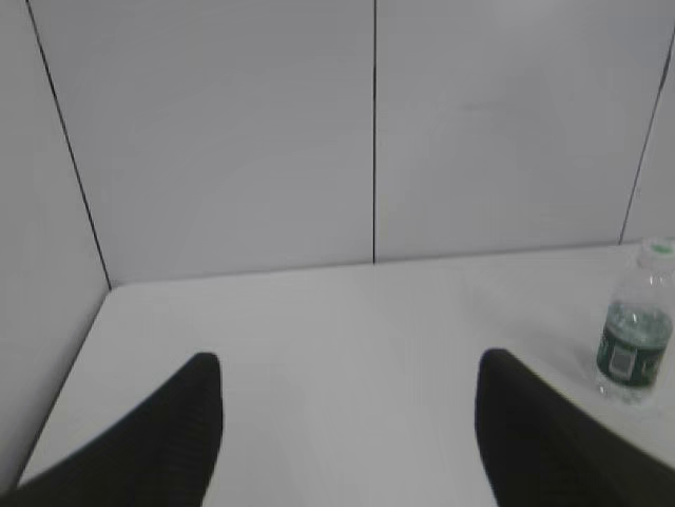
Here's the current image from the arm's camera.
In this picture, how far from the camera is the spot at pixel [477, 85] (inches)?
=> 27.1 inches
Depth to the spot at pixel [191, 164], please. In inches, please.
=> 27.5 inches
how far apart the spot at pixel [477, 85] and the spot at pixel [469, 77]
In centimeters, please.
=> 1.5 centimeters
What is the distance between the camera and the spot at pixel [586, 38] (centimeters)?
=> 67.4 centimeters
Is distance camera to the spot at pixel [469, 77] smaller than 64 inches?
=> yes
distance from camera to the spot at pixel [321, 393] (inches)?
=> 21.8 inches
